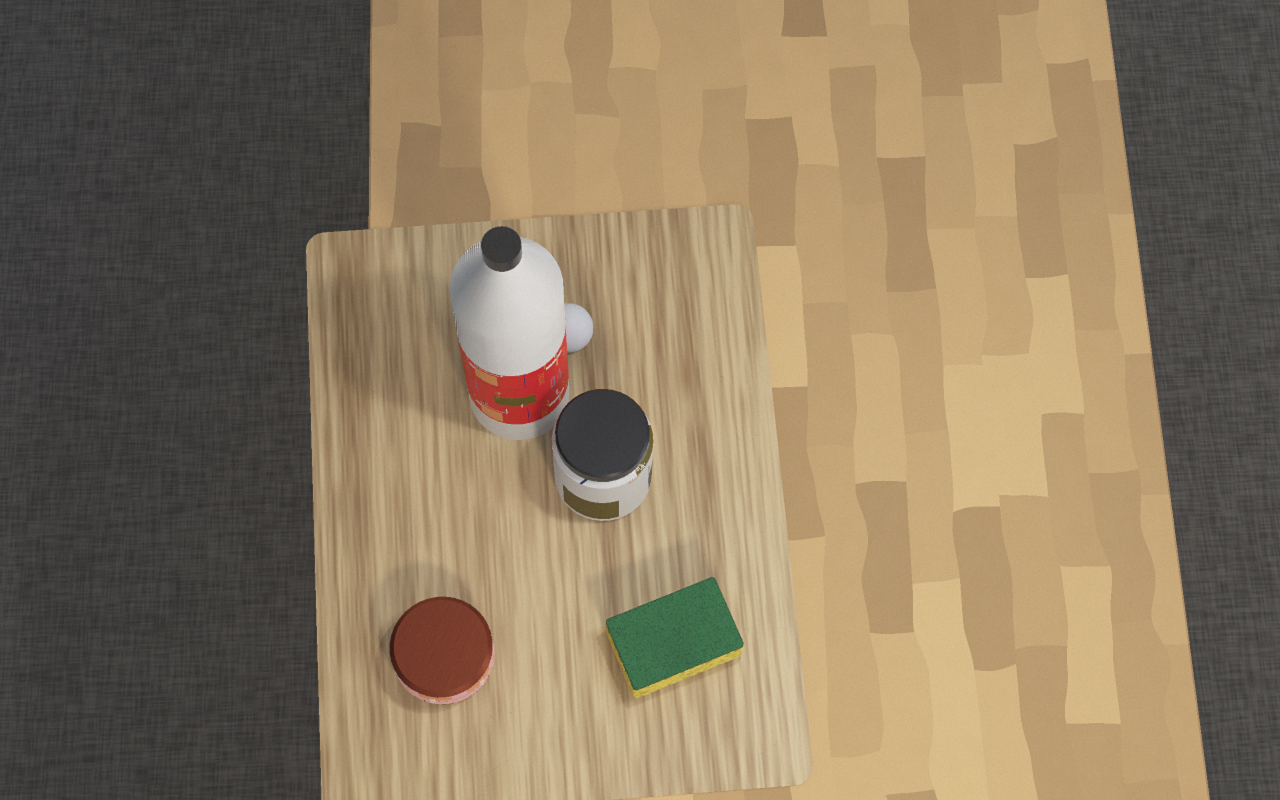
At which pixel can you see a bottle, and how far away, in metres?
(511,333), 1.620 metres

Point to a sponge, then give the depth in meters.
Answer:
(674, 637), 1.744 meters

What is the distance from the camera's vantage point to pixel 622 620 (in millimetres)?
1749

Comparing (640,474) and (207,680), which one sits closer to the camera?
(640,474)

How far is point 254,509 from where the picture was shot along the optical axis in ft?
8.988

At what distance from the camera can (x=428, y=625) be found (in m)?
1.748

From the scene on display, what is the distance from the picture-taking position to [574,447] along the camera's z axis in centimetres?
171.9

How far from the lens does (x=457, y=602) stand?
1.755 m

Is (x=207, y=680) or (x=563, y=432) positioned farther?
(x=207, y=680)

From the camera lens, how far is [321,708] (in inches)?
69.23

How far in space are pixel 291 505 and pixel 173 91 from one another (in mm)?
634

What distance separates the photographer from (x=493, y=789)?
173.7 centimetres

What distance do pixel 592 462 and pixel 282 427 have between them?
114.8cm

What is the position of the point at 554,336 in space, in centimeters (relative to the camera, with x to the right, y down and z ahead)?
(-6.7, -5.0, 166.9)

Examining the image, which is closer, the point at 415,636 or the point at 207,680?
the point at 415,636

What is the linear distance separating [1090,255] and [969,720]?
443mm

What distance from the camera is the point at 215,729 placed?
8.660 feet

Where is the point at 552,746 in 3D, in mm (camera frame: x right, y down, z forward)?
(-72, 286, 1749)

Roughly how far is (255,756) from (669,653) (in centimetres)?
104.7
